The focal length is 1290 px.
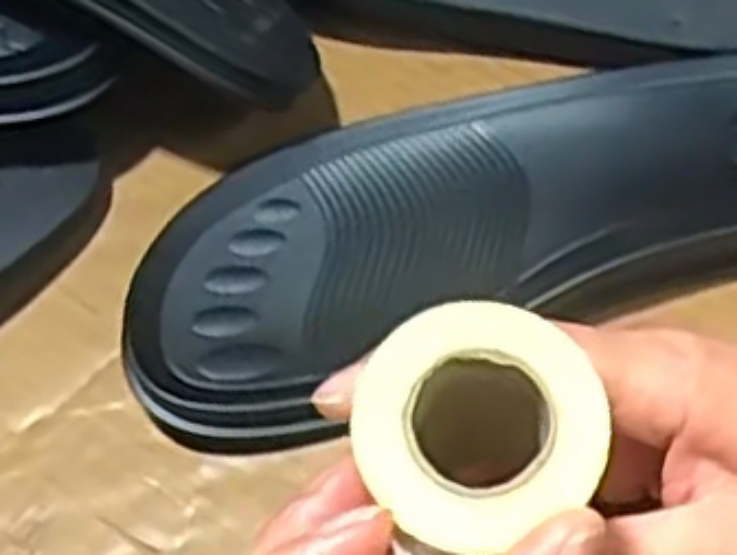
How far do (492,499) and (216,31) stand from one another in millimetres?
201

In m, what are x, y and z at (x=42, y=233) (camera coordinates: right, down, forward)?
(-0.103, -0.014, 0.411)

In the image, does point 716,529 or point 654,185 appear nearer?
point 716,529

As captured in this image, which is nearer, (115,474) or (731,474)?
(731,474)

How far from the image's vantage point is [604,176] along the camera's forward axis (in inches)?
15.61

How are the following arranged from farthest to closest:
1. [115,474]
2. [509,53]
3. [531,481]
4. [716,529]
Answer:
[509,53] → [115,474] → [716,529] → [531,481]

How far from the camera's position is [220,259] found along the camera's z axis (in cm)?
39.1

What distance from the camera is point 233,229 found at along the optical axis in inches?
15.66

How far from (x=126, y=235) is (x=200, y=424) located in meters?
0.082

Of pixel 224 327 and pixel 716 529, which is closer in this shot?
pixel 716 529

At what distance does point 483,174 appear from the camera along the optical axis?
0.402m

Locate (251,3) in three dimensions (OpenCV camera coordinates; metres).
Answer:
(-0.038, -0.089, 0.419)

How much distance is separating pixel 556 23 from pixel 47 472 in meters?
0.218

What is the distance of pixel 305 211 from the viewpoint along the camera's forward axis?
1.321 ft

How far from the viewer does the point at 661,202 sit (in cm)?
38.8

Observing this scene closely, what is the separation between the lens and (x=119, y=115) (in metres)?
0.428

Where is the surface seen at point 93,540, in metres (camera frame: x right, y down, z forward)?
(-0.075, 0.071, 0.357)

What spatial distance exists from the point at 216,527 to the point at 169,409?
1.37 inches

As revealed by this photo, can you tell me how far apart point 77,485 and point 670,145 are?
20.6 cm

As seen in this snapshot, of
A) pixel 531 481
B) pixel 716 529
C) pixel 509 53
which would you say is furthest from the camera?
pixel 509 53

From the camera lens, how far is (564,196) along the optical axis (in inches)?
15.56

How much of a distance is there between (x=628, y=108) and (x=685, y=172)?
0.097 feet

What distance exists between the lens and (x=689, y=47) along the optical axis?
1.390 ft
